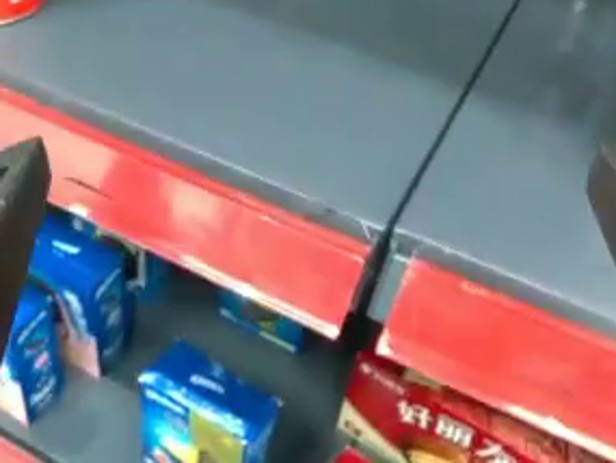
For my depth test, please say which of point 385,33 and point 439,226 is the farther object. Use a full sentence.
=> Of point 385,33 and point 439,226, the more distant from the viewpoint is point 385,33.
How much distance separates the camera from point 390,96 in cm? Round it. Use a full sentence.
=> Point 390,96 has a depth from the camera of 34 centimeters.
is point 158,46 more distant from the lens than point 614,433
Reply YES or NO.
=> YES
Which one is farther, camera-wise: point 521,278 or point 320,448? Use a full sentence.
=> Between point 521,278 and point 320,448, the greater distance from the camera belongs to point 320,448.
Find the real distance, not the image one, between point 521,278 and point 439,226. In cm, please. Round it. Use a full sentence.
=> Point 521,278 and point 439,226 are 4 centimeters apart.
